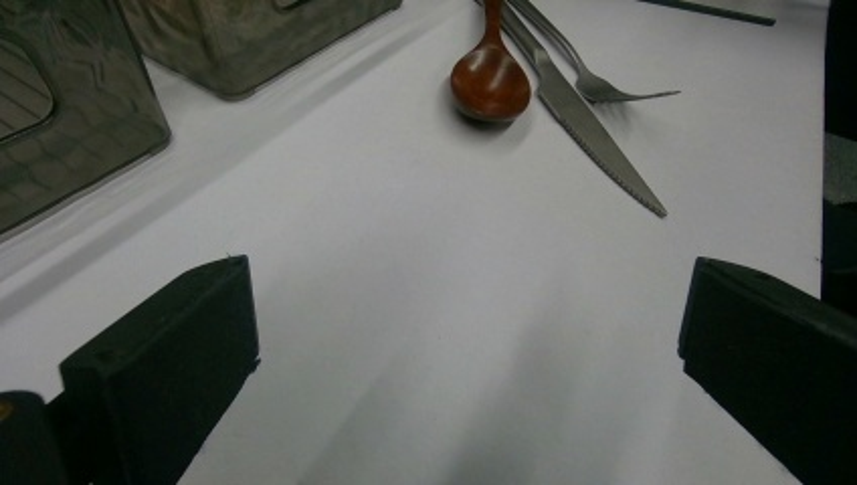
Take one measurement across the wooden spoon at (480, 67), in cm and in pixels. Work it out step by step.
Real size ≈ 3.5 cm
Opposite edges: (451, 77), (513, 56)
Size in the image = sqrt((513 - 451)^2 + (77 - 56)^2) = 65 px
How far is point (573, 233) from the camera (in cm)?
18.5
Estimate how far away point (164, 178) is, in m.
0.181
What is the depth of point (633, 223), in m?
0.192
